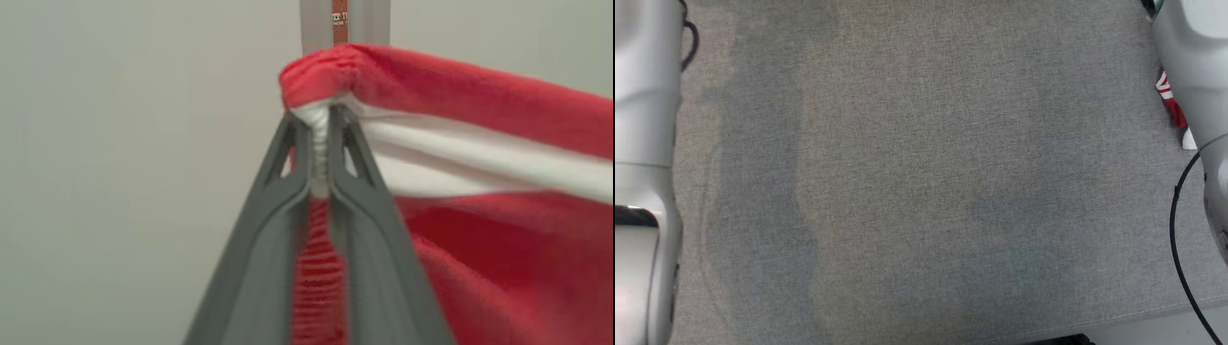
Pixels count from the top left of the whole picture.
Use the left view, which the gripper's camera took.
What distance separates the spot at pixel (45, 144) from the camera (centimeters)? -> Roughly 36.6 cm.
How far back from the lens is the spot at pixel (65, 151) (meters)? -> Around 0.373 m.
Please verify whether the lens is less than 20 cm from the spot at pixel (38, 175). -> No.
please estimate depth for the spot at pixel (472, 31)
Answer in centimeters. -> 41.3 cm.
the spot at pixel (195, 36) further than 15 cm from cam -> Yes.
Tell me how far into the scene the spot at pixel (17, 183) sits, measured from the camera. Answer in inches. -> The camera is 14.8 in from the spot at pixel (17, 183).
